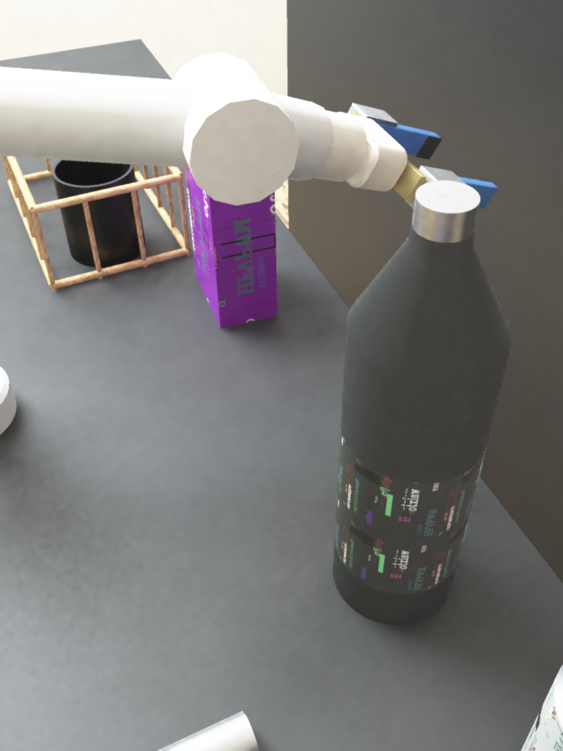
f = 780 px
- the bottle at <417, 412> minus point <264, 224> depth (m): -0.32
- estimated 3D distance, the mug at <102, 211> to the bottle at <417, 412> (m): 0.53
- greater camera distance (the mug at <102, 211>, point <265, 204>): mug at <102, 211>
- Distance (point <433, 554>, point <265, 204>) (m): 0.36
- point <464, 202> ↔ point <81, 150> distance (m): 0.25
